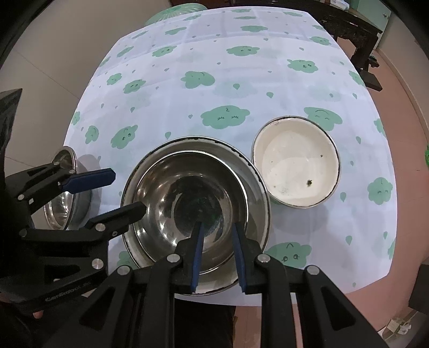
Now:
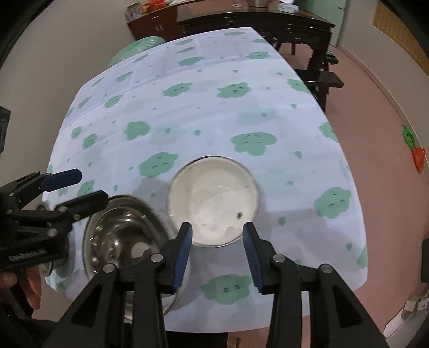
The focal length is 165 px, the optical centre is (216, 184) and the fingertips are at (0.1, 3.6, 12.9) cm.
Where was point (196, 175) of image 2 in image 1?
[276, 134]
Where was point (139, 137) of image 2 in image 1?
[201, 87]
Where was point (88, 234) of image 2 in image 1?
[134, 181]
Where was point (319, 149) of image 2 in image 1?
[373, 140]
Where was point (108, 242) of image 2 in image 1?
[160, 193]
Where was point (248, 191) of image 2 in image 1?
[323, 160]
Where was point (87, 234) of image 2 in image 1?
[132, 182]
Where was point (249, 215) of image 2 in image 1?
[322, 184]
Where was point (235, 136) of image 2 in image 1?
[307, 107]
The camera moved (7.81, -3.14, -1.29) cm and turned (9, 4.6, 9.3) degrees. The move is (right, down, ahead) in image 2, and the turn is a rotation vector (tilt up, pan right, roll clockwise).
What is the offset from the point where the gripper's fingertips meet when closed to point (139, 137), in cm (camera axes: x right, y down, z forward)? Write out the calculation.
In image 1: (201, 87)
Lens distortion: too large to triangulate
Depth by eye ≈ 28.8 cm
Right of the camera ≈ -15.0 cm
Down from the camera ≈ -9.2 cm
From the fingertips = (right, down, depth) - fingertips = (-15.0, -9.2, 28.8) - (0.1, 3.6, 12.9) = (-15.1, -12.8, 15.9) cm
Would closing now pinch that exact spot? no
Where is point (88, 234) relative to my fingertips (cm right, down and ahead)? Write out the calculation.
In image 1: (134, 181)
Lens distortion: too large to triangulate
Depth by eye ≈ 17.5 cm
Right of the camera ≈ -18.3 cm
Down from the camera ≈ 7.2 cm
From the fingertips = (right, down, depth) - fingertips = (-18.3, 7.2, 17.5) - (0.1, 3.6, 12.9) = (-18.4, 3.6, 4.6) cm
Would closing now pinch that exact spot? no
